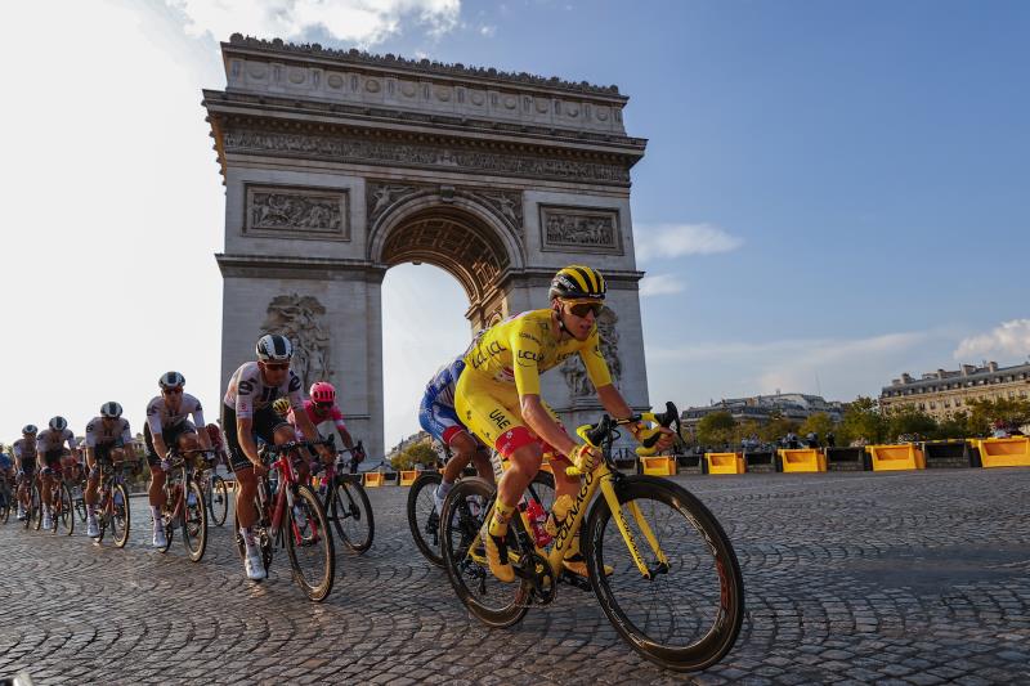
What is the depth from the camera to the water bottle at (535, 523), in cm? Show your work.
Edges: (528, 500), (546, 546)
Real size across the line of sight ≈ 24.7 cm
Size in the image = sqrt((546 - 528)^2 + (546 - 500)^2) = 49 px
Focal length ≈ 660 px
Distance from the camera = focal length * real size / size in the image = 660 * 24.7 / 49 = 332.7 cm
